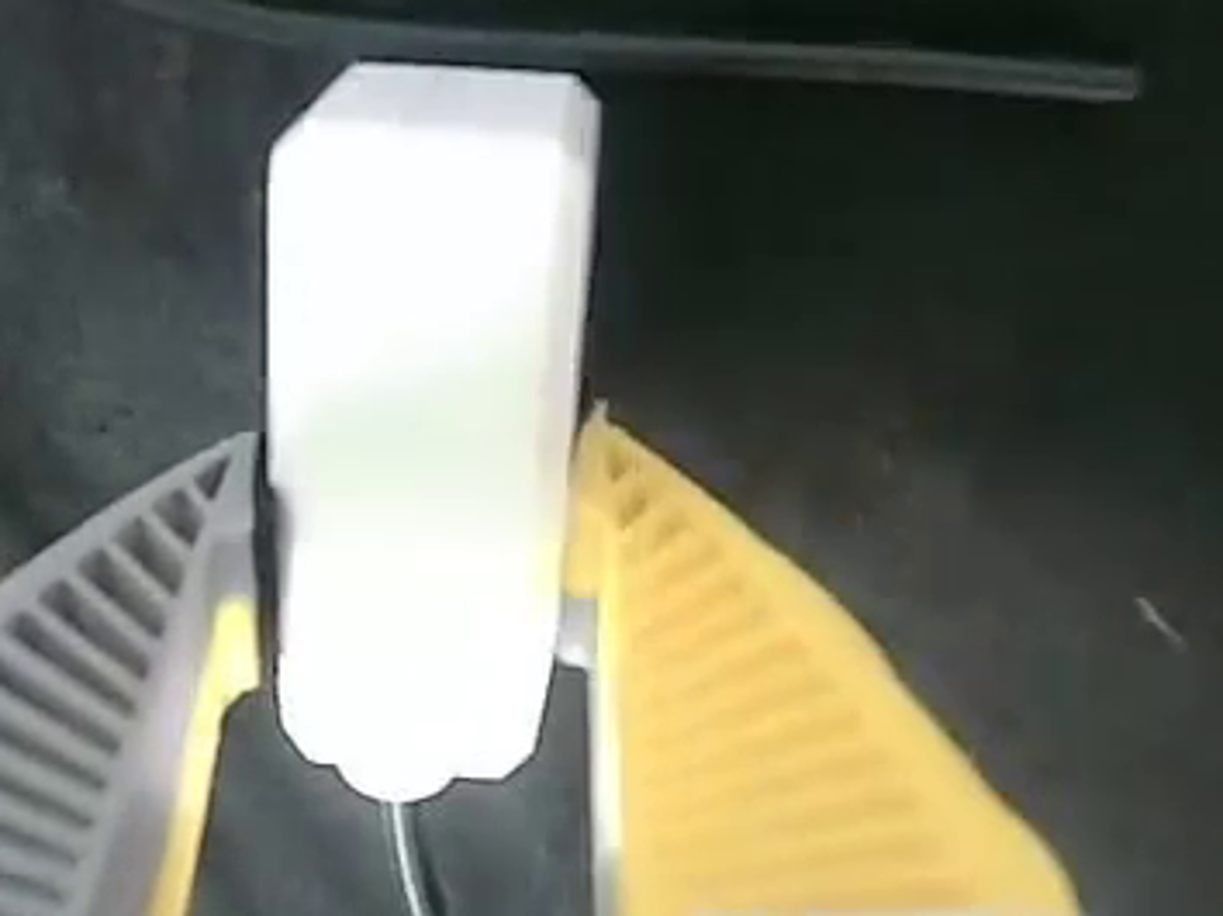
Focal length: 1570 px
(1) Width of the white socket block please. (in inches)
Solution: Approx. 0.9 in.
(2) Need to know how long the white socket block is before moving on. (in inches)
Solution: Approx. 2.2 in.
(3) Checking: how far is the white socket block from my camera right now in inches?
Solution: Approx. 4.3 in.
